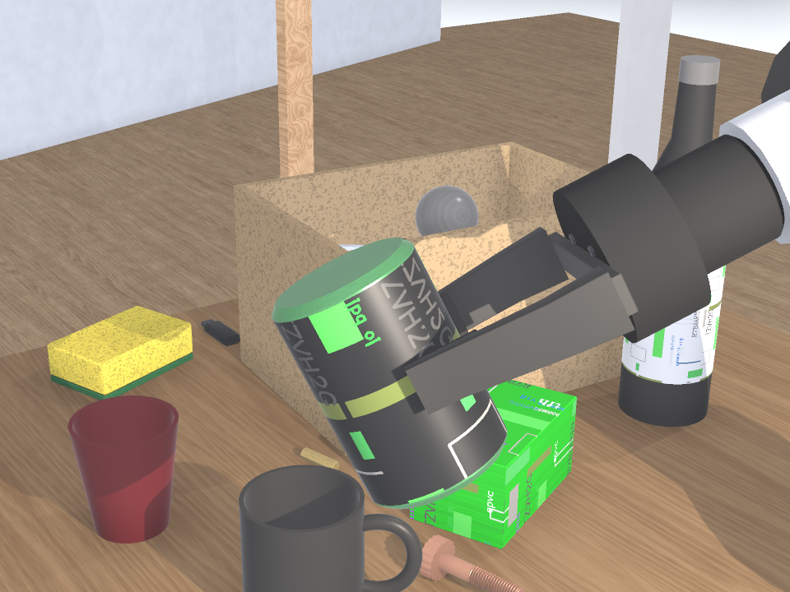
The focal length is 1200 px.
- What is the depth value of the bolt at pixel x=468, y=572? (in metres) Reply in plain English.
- The range from the camera to the bolt at pixel x=468, y=572 is 0.779 meters.
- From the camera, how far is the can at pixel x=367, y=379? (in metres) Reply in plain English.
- The can at pixel x=367, y=379 lies at roughly 0.529 meters from the camera.
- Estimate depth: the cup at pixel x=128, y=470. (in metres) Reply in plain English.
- The distance from the camera to the cup at pixel x=128, y=470 is 0.805 meters.
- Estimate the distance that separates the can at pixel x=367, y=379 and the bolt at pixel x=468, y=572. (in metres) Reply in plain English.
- The vector from the can at pixel x=367, y=379 to the bolt at pixel x=468, y=572 has a length of 0.294 meters.
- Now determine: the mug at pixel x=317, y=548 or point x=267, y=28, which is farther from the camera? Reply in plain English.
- Comparing the mug at pixel x=317, y=548 with point x=267, y=28, the object at greater depth is point x=267, y=28.
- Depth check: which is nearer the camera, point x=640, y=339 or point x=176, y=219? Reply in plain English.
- Comparing point x=640, y=339 and point x=176, y=219, the smaller distance from the camera belongs to point x=640, y=339.
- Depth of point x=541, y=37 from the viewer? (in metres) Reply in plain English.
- Measured from the camera, point x=541, y=37 is 6.352 meters away.
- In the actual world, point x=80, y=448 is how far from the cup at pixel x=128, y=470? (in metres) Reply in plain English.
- Point x=80, y=448 and the cup at pixel x=128, y=470 are 0.036 meters apart.
